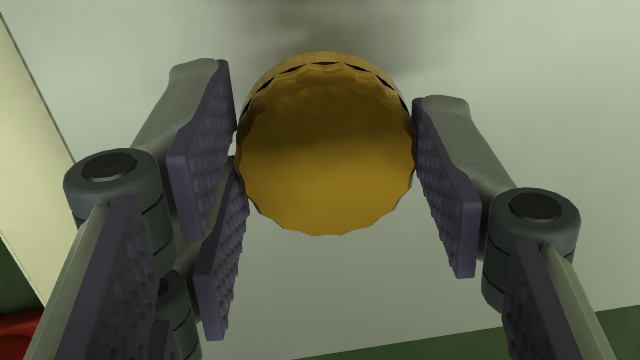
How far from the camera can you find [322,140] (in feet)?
0.438

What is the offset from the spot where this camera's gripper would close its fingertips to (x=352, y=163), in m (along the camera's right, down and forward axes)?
(0.006, -0.002, 0.004)

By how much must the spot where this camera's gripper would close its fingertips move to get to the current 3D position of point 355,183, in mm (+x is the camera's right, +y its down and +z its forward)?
(7, 3, 7)

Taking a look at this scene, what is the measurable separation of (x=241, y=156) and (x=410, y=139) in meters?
0.040

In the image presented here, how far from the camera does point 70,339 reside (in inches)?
2.45

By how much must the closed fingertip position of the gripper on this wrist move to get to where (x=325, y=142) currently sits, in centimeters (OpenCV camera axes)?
(0.0, -0.7, 0.1)

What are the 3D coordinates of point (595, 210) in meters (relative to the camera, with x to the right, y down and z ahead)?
(0.100, 0.011, 0.208)

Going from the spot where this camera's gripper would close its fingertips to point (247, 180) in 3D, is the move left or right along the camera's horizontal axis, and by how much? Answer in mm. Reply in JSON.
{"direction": "left", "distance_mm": 19}

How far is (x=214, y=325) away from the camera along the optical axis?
0.116 meters

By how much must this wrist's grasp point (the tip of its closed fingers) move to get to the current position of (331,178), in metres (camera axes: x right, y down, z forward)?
(0.001, 0.002, 0.006)

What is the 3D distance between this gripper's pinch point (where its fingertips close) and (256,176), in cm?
1.8

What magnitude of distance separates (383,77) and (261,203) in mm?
43

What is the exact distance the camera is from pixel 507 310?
0.319 ft

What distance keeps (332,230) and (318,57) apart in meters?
0.043

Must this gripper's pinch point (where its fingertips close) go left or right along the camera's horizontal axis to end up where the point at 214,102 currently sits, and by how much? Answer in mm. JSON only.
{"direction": "left", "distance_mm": 24}

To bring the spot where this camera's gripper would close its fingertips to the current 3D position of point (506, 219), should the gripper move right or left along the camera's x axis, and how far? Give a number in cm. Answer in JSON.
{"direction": "right", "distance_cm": 2.9}

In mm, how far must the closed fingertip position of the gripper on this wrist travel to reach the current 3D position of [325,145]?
6

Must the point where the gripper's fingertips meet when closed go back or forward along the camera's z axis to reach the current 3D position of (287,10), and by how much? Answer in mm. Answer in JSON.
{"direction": "forward", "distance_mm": 37}

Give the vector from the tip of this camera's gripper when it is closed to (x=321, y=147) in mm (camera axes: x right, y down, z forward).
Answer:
(-1, -5, 2)

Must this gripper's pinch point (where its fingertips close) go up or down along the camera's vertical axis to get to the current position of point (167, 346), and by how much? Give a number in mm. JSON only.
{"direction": "down", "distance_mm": 30}
